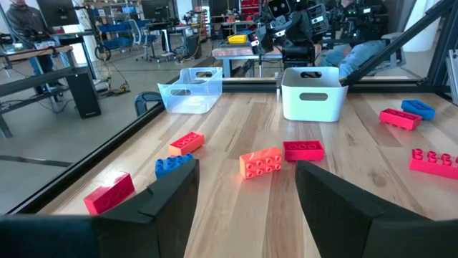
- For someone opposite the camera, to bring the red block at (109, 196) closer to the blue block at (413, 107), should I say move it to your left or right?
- left
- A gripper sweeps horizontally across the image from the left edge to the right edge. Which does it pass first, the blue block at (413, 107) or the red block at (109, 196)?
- the red block
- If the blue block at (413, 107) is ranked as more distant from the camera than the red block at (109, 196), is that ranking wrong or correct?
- correct
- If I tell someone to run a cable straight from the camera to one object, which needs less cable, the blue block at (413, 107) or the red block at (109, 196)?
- the red block
